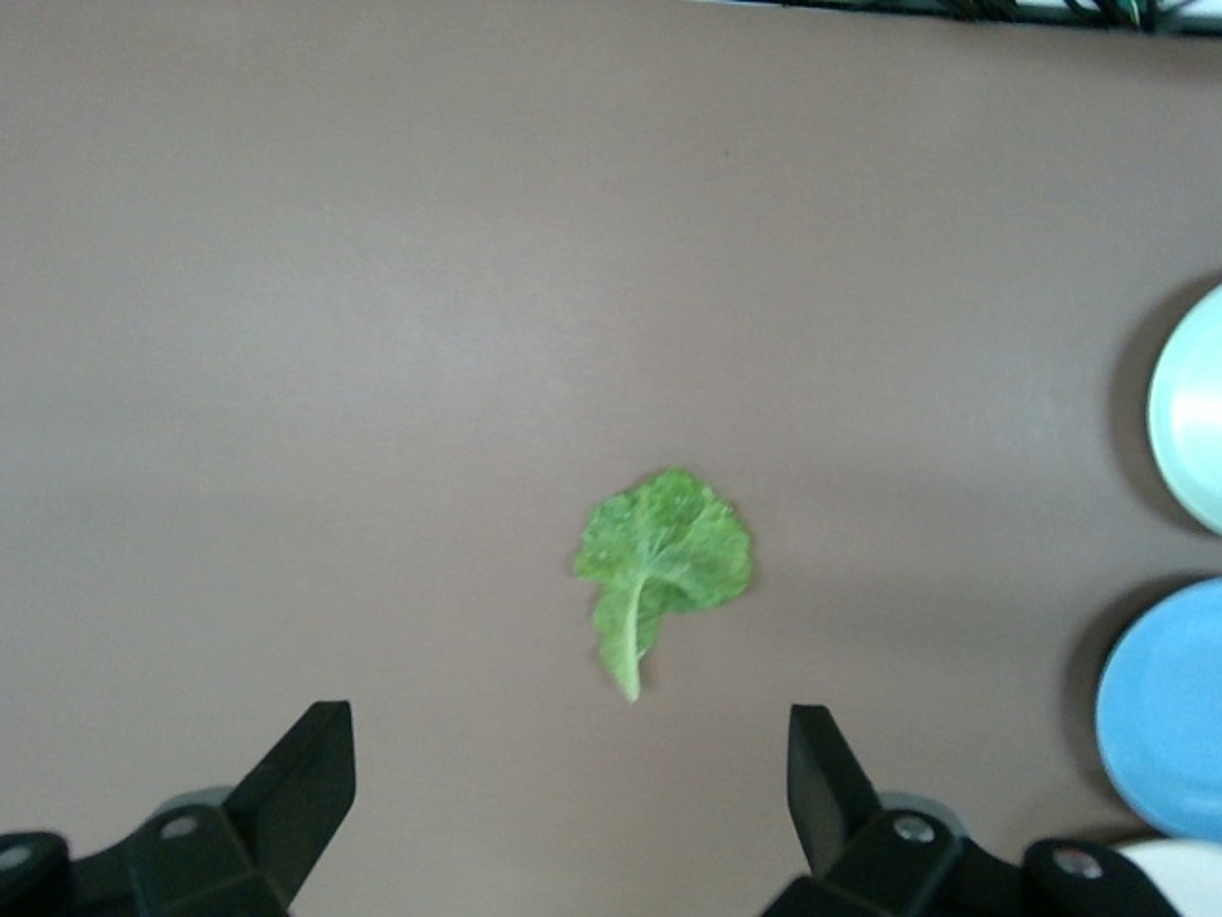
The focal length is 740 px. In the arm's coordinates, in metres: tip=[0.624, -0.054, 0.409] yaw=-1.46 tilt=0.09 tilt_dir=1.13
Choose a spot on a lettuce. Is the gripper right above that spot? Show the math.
Lettuce: pixel (663, 558)
Going straight down, the gripper lands at: (647, 527)
Gap right in the image ≈ 0.013 m
Gap up in the image ≈ -0.023 m
Image right, in the arm's axes = (cos(yaw), sin(yaw)) = (cos(-1.46), sin(-1.46)) = (0.111, -0.994)
Image up, in the arm's axes = (-sin(yaw), cos(yaw)) = (0.994, 0.111)
Move = gap right × image right + gap up × image up = 0.013 × (0.111, -0.994) + (-0.023) × (0.994, 0.111) = (-0.021, -0.015) m
Goal = tip + move = (0.624, -0.054) + (-0.021, -0.015) = (0.603, -0.069) m
Length of the move = √((-0.021)² + (-0.015)²) = 0.026 m
Lined up (within 0.02 m)? 0.026 ≥ 0.02, so no
